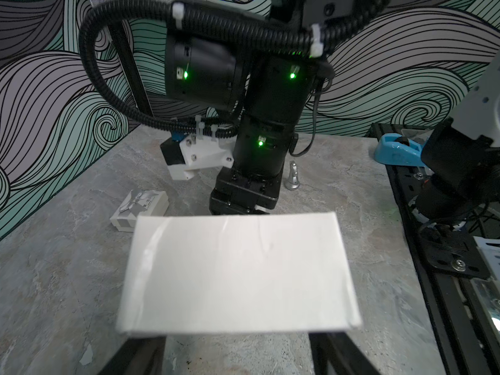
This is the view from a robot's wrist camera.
how far in front of the tool tip is the bow @ 139,209, along the approach
A) 18.0 inches
B) 5.7 inches
C) 10.1 inches
Answer:
C)
What is the lateral distance, with direction, from the gripper tips to the bow @ 139,209?
A) left 6.8 inches
B) right 6.8 inches
Answer:
A)
